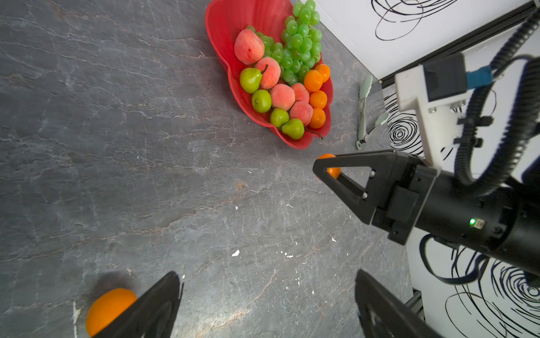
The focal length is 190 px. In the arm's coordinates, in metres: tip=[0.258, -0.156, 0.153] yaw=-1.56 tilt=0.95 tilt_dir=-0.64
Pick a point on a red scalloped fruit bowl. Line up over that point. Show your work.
Red scalloped fruit bowl: at (229, 14)
Spot straight below the gripper: (181, 247)
Offset right in the picture ~ 0.027 m
Offset up in the picture ~ 0.287 m
Picture right, in the arm's axes = (cos(yaw), sin(yaw)) = (cos(-1.56), sin(-1.56)) = (0.011, -1.000)
Picture up, in the arm's axes = (-sin(yaw), cos(yaw)) = (1.000, 0.011)
Move = offset right * picture right + offset up * picture up = 0.027 * (0.011, -1.000) + 0.287 * (1.000, 0.011) = (0.287, -0.024) m
Target = tip + move = (0.258, -0.156) + (0.287, -0.024) = (0.545, -0.180) m
Length of the move = sqrt(0.287**2 + (-0.024)**2) = 0.288 m
Lined up to begin with (within 0.02 m)? 0.288 >= 0.02, so no
